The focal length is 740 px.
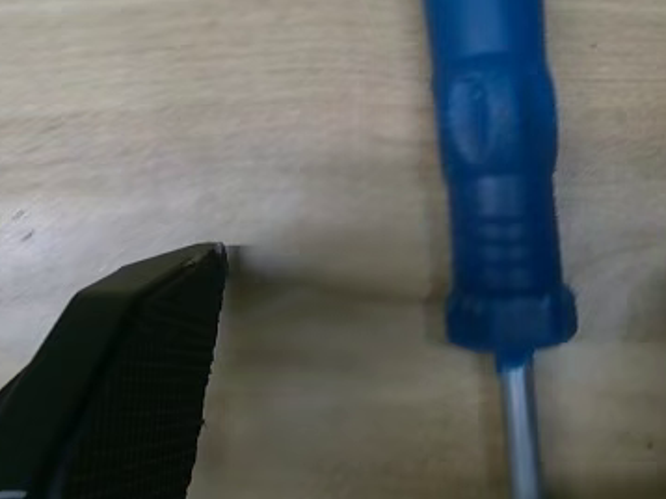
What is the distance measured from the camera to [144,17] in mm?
116

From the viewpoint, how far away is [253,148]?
0.11 meters

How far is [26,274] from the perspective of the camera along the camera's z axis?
0.378 ft

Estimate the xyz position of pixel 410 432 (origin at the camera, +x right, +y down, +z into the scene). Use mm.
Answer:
(11, 27, 109)

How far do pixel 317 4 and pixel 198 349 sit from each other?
57 millimetres

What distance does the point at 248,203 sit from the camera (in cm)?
11.3

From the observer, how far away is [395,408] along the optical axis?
109 mm

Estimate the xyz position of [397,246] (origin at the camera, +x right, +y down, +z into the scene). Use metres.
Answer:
(0.010, 0.000, 0.111)

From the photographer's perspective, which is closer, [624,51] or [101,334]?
[101,334]

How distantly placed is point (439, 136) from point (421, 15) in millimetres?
24

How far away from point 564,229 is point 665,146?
2.1cm

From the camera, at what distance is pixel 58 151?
11.6 centimetres

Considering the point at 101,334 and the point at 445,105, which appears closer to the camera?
the point at 101,334

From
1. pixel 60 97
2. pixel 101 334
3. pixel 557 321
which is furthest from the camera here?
pixel 60 97

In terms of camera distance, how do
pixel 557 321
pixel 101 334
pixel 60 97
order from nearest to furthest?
pixel 101 334 → pixel 557 321 → pixel 60 97

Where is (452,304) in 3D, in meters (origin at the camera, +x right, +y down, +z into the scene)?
(0.017, 0.008, 0.102)

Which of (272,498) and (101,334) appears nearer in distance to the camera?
(101,334)

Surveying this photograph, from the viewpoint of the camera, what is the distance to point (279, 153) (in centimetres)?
11.3

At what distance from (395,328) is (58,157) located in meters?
0.06

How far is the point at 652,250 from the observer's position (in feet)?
0.35

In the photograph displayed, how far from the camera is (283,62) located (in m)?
0.11

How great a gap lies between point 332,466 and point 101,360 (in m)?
0.05

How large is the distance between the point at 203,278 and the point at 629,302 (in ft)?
0.20
